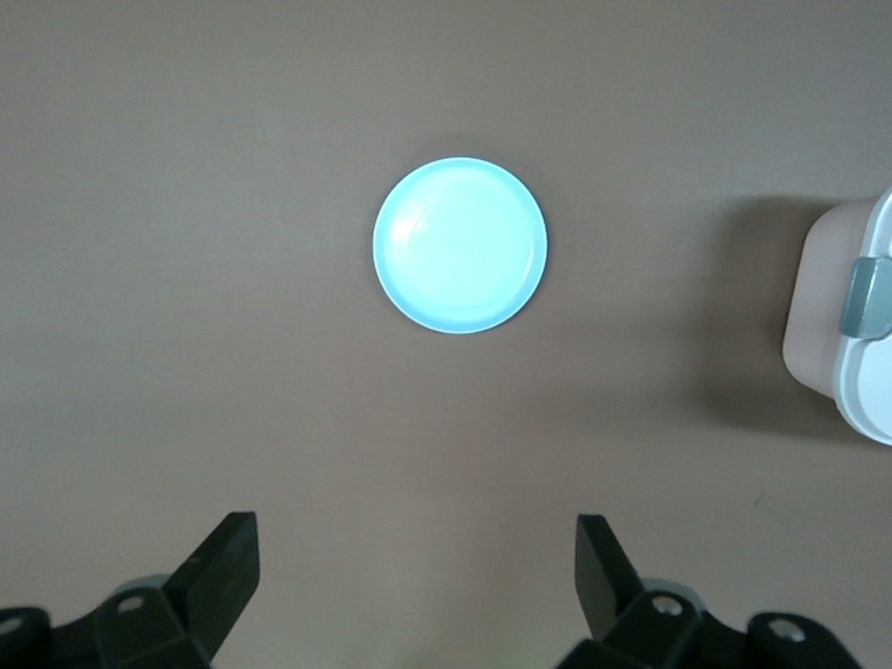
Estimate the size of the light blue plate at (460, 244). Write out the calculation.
Real size ≈ 18.5 cm
Edge pixels: (460, 158), (460, 332)
Size in the image = 332 - 158 = 174 px
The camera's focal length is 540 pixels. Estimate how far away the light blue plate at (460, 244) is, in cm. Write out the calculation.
Depth = focal length * real size / size in the image = 540 * 18.5 / 174 = 57.4 cm
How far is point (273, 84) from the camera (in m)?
0.578
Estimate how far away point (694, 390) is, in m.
0.606
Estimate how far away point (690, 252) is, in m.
0.584
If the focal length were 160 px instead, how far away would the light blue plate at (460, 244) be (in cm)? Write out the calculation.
Depth = focal length * real size / size in the image = 160 * 18.5 / 174 = 17.0 cm
